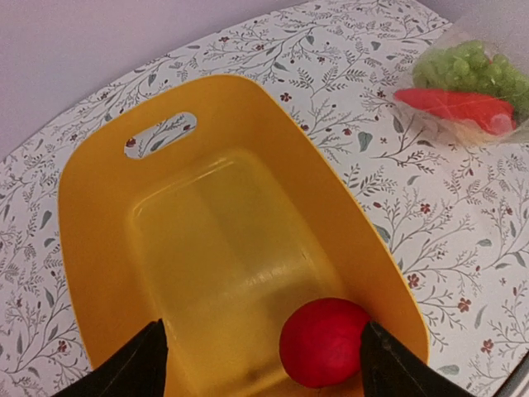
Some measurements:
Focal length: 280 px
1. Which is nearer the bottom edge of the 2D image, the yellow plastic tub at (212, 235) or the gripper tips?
the gripper tips
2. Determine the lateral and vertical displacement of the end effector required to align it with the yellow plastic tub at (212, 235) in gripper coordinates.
left: 55 mm, then down: 80 mm
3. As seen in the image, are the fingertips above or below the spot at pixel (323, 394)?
above
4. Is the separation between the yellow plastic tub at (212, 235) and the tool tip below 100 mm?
nope
